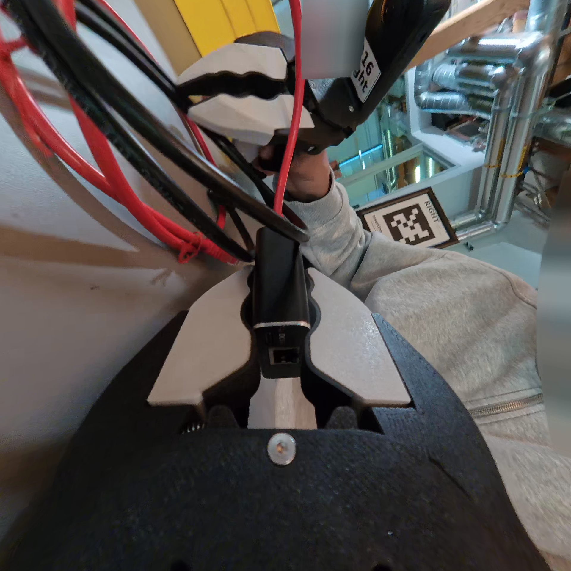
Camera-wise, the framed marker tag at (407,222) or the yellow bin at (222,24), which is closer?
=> The yellow bin
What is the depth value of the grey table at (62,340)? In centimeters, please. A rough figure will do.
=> 7 cm
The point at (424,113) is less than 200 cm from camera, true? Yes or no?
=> No
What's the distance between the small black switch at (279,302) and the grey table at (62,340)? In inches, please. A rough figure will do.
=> 3 in
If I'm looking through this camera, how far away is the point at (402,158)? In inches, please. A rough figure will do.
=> 143 in
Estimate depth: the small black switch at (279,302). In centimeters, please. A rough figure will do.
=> 9 cm
